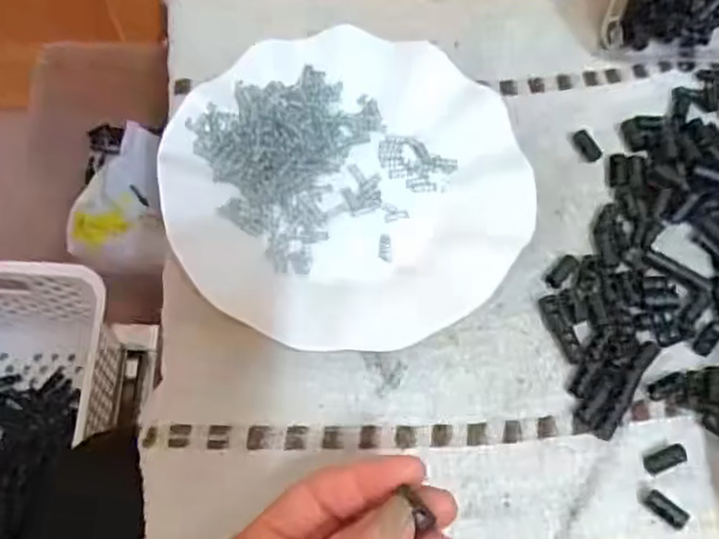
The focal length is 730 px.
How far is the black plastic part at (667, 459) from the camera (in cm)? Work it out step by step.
Opposite edges: (643, 467), (685, 449)
Real span ≈ 2.1 cm
Span in the image = √((685 − 643)² + (467 − 449)²) = 46 px
Depth = focal length × real span / span in the image = 730 × 2.1 / 46 = 33.3 cm
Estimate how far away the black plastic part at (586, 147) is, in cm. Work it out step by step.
Opposite edges: (575, 131), (596, 161)
Real span ≈ 2.0 cm
Span in the image = √((596 − 575)² + (161 − 131)²) = 37 px
Depth = focal length × real span / span in the image = 730 × 2.0 / 37 = 39.5 cm
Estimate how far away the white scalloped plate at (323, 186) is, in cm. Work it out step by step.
Opposite edges: (158, 186), (535, 186)
Real span ≈ 19.8 cm
Span in the image = 535 − 158 = 377 px
Depth = focal length × real span / span in the image = 730 × 19.8 / 377 = 38.3 cm
